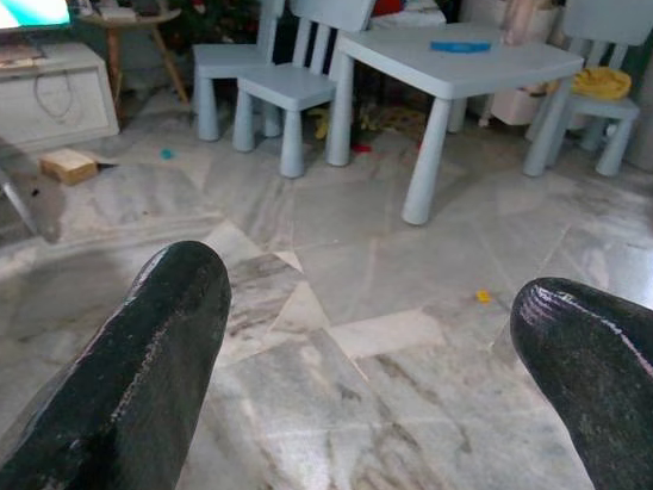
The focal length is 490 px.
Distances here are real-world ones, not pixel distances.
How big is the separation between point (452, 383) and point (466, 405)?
61mm

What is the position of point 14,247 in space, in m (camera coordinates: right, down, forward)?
(-0.812, 0.007, 1.306)

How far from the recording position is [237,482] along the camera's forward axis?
0.858 metres

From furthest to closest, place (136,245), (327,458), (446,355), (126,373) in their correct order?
(136,245) → (446,355) → (327,458) → (126,373)

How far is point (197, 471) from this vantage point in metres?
0.868

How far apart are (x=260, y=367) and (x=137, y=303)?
1018 mm

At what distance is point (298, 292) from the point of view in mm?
1250

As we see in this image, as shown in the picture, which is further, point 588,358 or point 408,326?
point 408,326

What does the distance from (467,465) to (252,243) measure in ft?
2.636

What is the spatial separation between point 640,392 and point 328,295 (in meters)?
1.191

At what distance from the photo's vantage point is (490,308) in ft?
4.149

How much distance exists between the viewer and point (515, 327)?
102 millimetres

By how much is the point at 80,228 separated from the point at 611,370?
151.2 cm

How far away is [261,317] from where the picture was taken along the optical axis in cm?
117.1

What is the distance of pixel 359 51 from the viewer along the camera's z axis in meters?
1.519

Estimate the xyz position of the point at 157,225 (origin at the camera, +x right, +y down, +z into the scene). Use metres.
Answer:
(-0.483, -0.053, 1.428)

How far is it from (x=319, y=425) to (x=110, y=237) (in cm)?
80.7

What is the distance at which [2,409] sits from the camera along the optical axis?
929 millimetres

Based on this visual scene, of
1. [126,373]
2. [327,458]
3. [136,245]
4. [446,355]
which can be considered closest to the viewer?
[126,373]

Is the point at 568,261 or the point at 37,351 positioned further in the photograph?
the point at 568,261

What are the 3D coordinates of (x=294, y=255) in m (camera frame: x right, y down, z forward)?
(-0.086, 0.032, 1.370)

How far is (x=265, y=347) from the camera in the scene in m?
1.101

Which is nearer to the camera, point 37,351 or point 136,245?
point 37,351
